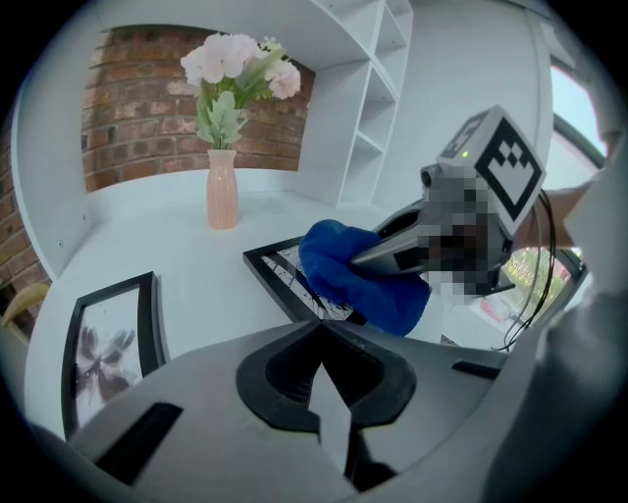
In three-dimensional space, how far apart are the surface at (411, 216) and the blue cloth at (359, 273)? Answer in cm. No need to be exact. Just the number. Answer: 8
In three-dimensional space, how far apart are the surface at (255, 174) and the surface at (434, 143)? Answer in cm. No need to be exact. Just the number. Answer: 98
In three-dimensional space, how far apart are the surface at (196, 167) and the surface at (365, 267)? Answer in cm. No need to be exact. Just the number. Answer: 55
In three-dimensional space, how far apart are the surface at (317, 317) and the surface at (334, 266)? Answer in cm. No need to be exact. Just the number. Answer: 5
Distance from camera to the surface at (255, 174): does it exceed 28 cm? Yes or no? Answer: yes
